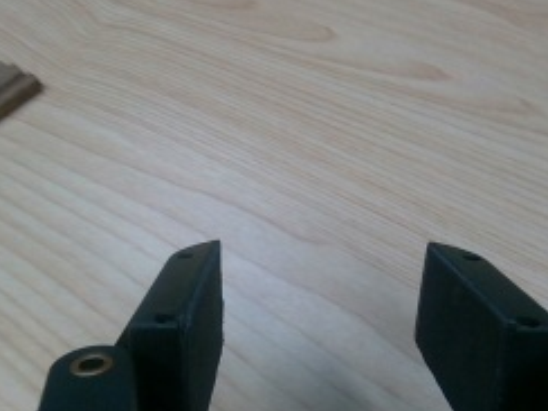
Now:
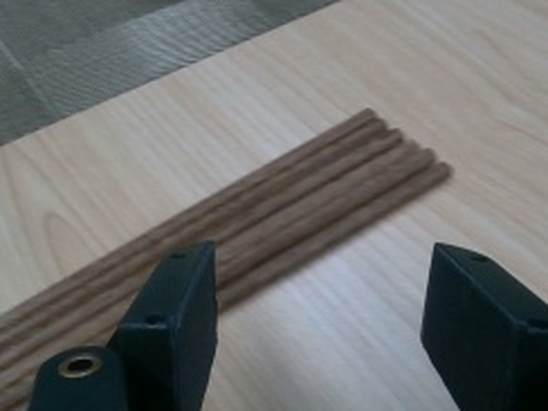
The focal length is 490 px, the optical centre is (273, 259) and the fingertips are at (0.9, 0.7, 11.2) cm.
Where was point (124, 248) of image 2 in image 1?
out of view
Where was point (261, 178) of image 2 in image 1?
out of view
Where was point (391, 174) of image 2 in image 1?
out of view
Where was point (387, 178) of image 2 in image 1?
out of view
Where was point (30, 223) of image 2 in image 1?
out of view
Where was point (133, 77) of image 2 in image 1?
out of view
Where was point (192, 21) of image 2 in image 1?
out of view
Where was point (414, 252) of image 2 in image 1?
[7, 170]
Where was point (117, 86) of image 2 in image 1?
out of view
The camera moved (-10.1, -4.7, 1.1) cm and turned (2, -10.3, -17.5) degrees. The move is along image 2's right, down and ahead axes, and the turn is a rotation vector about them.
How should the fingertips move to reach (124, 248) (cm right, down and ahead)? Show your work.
In image 1: out of view, so can't triangulate
Depth by eye ≈ 16.9 cm
Right of the camera = (x − centre x) × depth / focal length = (124 − 273) × 16.9 / 490 = -5.1 cm
Down from the camera = (y − centre y) × depth / focal length = (248 − 259) × 16.9 / 490 = -0.4 cm
Offset = (right, down, depth) − fingertips = (-5.1, -0.4, 16.9) − (0.9, 0.7, 11.2) = (-6.0, -1.1, 5.7) cm
Between the fingers? no
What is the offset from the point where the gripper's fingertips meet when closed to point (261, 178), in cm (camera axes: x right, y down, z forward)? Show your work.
In image 1: out of view, so can't triangulate
Depth by eye ≈ 18.7 cm
Right of the camera = (x − centre x) × depth / focal length = (261 − 273) × 18.7 / 490 = -0.5 cm
Down from the camera = (y − centre y) × depth / focal length = (178 − 259) × 18.7 / 490 = -3.1 cm
Offset = (right, down, depth) − fingertips = (-0.5, -3.1, 18.7) − (0.9, 0.7, 11.2) = (-1.4, -3.8, 7.5) cm
Between the fingers? no
